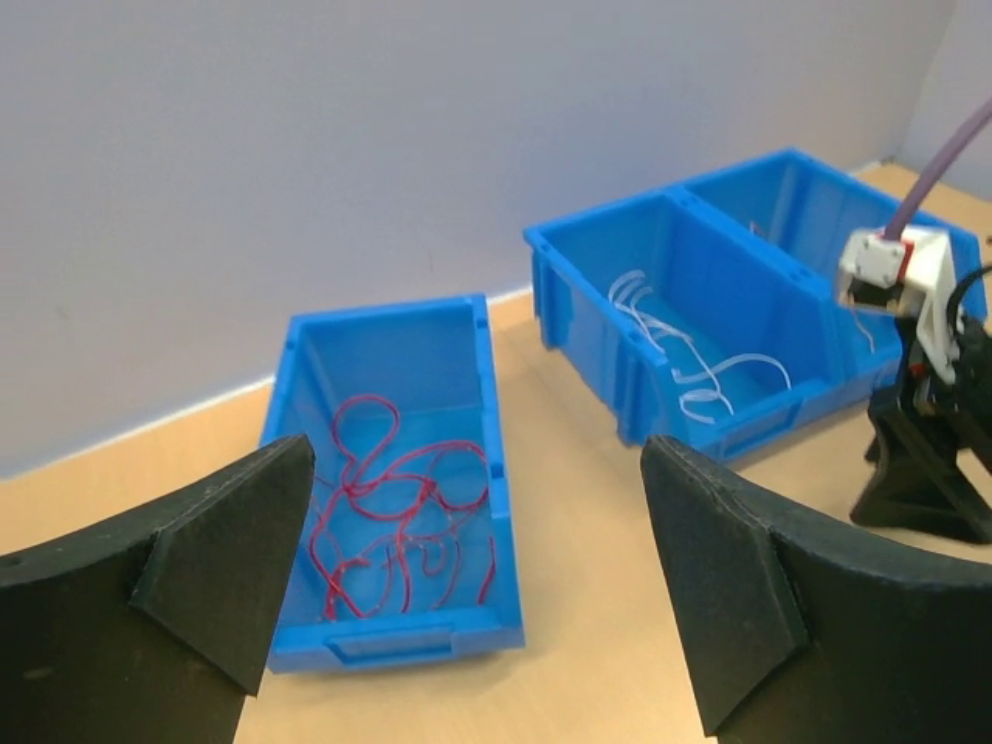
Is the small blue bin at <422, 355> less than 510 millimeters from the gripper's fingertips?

yep

